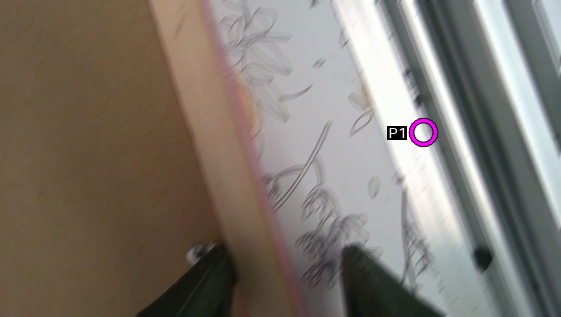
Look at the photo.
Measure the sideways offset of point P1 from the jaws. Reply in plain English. I'd say 2.3 inches to the right.
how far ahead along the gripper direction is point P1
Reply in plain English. 1.7 inches from the fingertips.
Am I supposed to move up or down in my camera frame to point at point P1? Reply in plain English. It's up.
